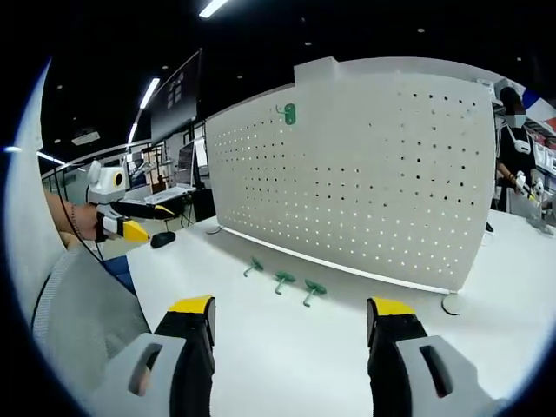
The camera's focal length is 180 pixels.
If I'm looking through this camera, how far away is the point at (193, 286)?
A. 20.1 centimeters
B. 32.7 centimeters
B
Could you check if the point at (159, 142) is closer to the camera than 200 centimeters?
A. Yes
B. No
A
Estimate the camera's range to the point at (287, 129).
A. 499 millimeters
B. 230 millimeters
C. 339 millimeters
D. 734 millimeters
C
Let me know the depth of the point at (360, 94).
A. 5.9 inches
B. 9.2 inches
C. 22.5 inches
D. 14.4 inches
B
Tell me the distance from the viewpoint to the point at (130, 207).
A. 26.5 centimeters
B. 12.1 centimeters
A
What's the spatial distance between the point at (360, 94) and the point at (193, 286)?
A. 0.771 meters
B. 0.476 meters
B
